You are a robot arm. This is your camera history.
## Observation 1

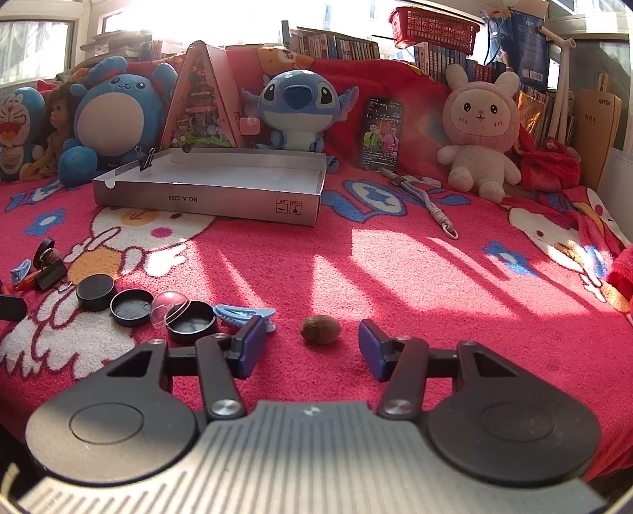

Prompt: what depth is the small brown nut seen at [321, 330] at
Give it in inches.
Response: 6.7

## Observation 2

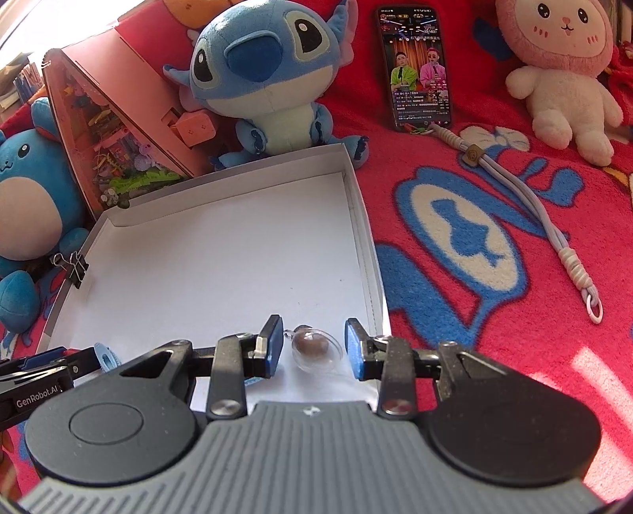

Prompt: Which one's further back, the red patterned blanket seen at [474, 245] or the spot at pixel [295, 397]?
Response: red patterned blanket seen at [474, 245]

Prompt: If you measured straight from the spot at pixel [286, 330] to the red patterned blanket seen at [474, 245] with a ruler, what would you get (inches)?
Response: 5.8

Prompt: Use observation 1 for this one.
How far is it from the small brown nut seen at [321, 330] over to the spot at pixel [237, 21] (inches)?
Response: 35.1

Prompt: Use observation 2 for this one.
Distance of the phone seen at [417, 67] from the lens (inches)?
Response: 11.3

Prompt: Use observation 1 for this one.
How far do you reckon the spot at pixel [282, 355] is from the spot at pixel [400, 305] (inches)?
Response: 3.8

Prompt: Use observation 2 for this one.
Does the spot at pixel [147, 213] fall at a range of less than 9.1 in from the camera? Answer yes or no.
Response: No

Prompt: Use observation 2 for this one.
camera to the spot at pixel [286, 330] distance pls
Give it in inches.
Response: 7.3

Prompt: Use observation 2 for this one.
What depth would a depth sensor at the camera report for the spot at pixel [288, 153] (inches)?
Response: 10.5

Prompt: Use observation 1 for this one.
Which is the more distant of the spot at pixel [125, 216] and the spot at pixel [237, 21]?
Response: spot at pixel [237, 21]

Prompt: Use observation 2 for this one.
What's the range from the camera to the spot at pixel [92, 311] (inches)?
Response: 9.2

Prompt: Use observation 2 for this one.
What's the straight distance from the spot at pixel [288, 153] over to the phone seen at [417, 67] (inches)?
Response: 7.7

